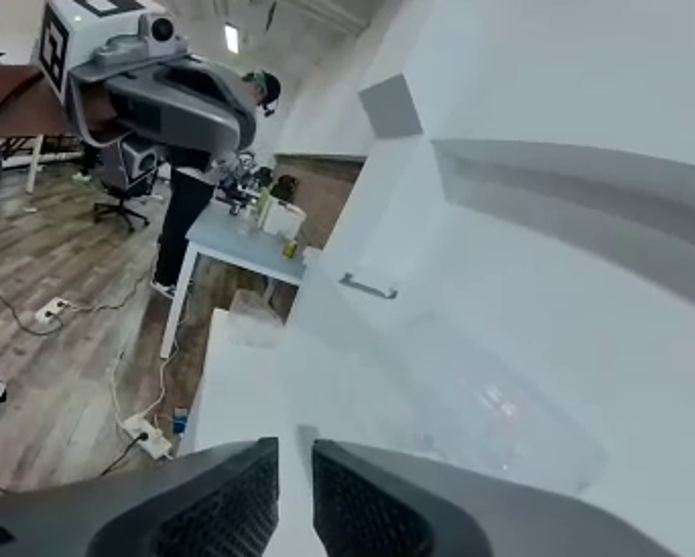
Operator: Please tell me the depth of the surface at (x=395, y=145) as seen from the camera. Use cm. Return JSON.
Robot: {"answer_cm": 107.0}
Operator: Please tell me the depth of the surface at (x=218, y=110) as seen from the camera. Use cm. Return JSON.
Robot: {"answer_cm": 16.5}
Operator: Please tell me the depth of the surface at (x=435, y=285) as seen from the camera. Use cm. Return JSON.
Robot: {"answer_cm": 89.8}
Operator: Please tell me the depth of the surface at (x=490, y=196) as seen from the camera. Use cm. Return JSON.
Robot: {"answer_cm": 82.7}
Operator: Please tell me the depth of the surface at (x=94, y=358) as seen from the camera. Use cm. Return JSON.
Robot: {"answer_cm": 116.4}
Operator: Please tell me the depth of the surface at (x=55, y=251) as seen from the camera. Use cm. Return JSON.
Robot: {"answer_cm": 167.1}
